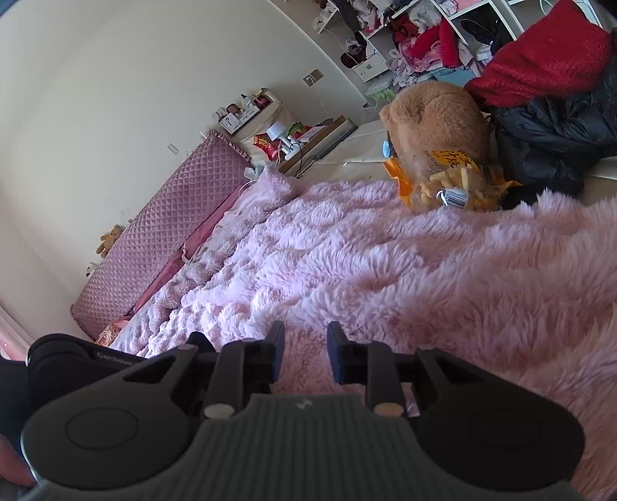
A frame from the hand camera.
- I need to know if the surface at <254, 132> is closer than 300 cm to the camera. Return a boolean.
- true
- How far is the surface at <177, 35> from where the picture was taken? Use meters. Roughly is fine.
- 1.63 m
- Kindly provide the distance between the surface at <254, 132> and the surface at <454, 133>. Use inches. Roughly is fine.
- 69 in
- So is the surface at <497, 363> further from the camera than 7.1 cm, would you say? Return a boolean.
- true
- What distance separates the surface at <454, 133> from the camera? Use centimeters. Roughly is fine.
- 28 cm
